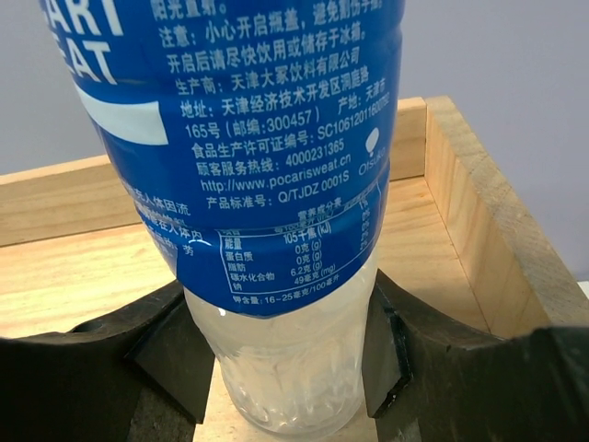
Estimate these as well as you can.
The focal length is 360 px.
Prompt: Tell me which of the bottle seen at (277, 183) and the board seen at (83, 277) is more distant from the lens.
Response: The board.

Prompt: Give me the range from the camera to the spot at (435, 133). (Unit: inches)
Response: 8.0 inches.

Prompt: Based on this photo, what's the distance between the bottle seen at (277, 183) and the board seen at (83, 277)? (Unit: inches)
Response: 9.0 inches.

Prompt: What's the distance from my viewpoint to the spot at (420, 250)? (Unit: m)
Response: 0.202 meters.

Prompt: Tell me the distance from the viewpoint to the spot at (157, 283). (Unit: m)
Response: 0.219 meters.

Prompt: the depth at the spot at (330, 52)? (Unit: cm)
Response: 5.1 centimeters.

